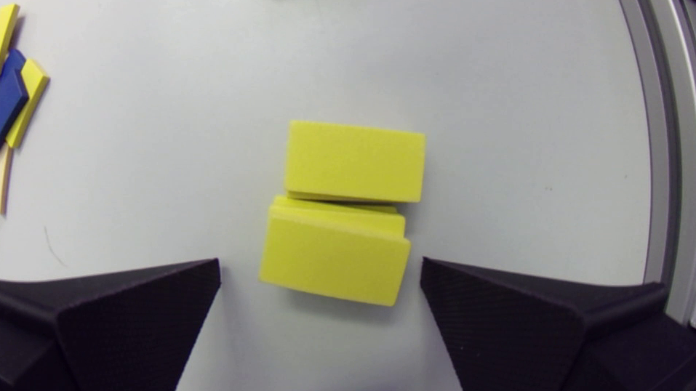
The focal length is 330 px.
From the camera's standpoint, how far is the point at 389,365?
0.124 m

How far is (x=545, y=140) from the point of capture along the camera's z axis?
0.390 feet

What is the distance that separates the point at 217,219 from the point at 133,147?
0.045 m

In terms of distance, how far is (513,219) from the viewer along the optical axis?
0.121 meters

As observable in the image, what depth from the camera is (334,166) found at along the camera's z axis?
98mm

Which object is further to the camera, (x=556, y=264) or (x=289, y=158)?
(x=556, y=264)

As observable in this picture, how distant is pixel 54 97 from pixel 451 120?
172 mm

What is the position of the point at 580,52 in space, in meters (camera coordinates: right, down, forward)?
(0.111, -0.064, 0.116)

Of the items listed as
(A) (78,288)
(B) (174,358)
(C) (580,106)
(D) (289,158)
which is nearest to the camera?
(A) (78,288)

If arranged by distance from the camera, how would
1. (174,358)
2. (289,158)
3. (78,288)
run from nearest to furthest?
(78,288)
(174,358)
(289,158)

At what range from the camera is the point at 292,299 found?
4.64 inches

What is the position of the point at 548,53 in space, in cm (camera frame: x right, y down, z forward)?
(8.9, -6.0, 11.5)

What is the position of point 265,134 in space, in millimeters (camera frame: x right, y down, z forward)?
(-29, -21, 111)

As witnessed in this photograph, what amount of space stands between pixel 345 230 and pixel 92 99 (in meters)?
0.117

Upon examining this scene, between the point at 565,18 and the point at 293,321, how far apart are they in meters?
0.180

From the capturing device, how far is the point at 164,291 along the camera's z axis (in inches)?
2.75

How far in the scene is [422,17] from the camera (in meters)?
0.110

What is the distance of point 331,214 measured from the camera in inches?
3.84

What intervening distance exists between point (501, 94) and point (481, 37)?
0.024 meters

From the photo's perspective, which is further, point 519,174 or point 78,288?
point 519,174

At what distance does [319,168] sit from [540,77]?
0.101 metres

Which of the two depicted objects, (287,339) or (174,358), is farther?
(287,339)

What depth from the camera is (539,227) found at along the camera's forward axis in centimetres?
12.2
